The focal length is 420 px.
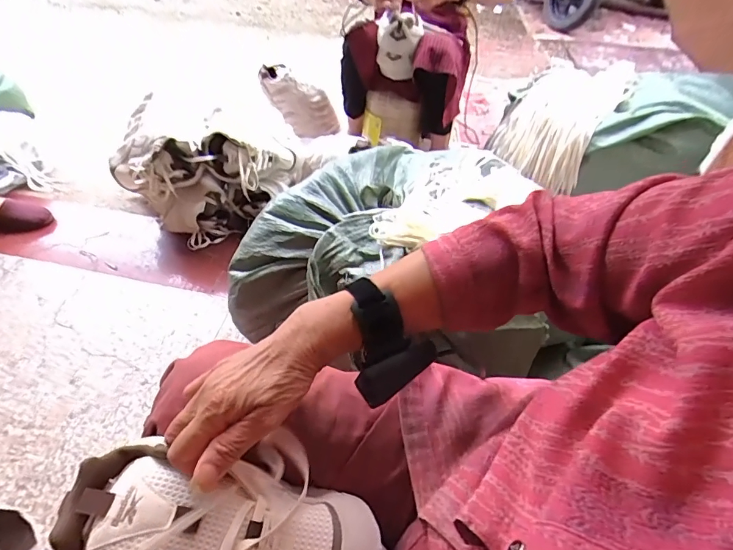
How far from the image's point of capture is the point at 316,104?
159.1cm

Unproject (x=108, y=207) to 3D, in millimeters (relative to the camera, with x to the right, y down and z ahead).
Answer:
(-758, -200, 1245)

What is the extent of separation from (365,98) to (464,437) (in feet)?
4.048

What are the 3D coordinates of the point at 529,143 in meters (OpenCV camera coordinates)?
(0.472, -0.382, 1.232)

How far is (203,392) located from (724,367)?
0.314 metres

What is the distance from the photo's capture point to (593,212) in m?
0.297

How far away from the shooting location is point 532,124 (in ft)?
4.017

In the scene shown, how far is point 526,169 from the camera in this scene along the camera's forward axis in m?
1.238

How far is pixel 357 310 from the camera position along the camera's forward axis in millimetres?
332

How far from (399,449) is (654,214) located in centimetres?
26.1

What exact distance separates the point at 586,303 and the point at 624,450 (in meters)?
0.117

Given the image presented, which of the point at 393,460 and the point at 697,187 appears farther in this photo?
the point at 393,460

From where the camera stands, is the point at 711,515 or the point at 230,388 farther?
the point at 230,388

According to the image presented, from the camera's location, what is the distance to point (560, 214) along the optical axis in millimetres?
324

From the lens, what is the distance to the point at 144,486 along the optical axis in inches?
12.09

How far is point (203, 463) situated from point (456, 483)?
0.175 m

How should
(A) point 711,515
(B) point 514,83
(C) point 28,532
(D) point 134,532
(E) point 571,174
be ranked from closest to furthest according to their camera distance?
(A) point 711,515, (D) point 134,532, (C) point 28,532, (E) point 571,174, (B) point 514,83

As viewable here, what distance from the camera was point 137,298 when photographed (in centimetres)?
100.0

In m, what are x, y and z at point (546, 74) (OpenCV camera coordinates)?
(0.593, -0.661, 1.396)

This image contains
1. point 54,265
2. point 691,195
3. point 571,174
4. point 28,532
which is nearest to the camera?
point 691,195

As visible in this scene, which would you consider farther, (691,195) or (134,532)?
(134,532)

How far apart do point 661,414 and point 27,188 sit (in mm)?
1583

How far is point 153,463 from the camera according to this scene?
1.057 ft
